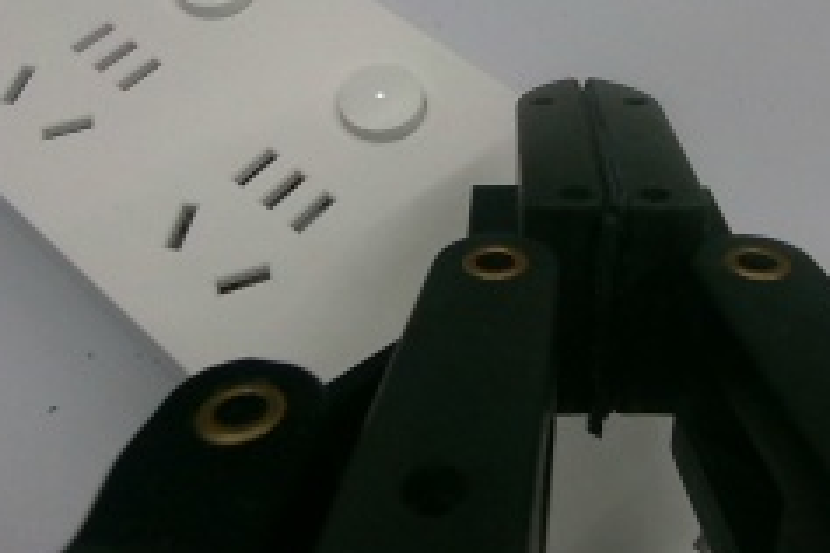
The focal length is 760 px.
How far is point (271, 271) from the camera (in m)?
0.110
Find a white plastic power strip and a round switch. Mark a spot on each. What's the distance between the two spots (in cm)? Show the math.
White plastic power strip: pixel (159, 134), depth ≈ 12.2 cm
Round switch: pixel (383, 103), depth ≈ 12.5 cm
Difference across the image ≈ 3.6 cm
Depth difference = 12.5 - 12.2 = 0.3 cm
Distance = sqrt(difference across the image^2 + depth difference^2) = sqrt(3.6^2 + 0.3^2) = 3.6 cm
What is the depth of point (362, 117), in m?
0.123
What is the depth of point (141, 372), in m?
0.132
